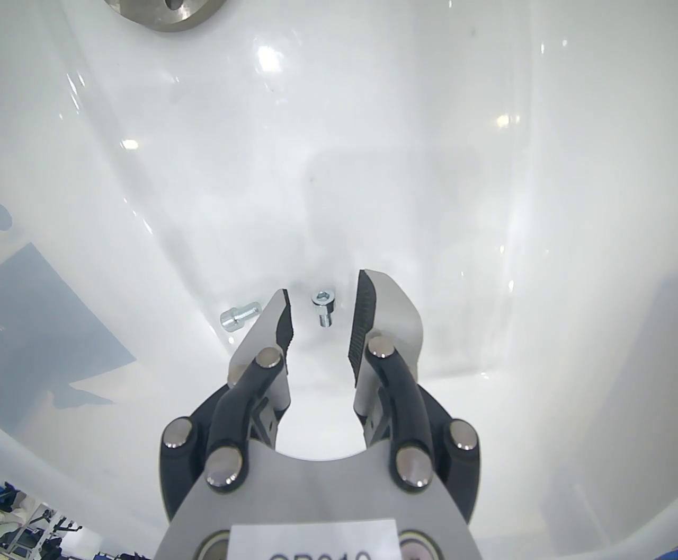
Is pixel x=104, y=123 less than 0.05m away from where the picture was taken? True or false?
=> False.
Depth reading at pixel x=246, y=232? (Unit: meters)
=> Looking through the camera, pixel x=246, y=232 is about 0.127m away.
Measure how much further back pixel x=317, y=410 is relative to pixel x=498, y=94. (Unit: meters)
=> The distance from the camera to pixel x=317, y=410 exceeds that to pixel x=498, y=94 by 0.112m.
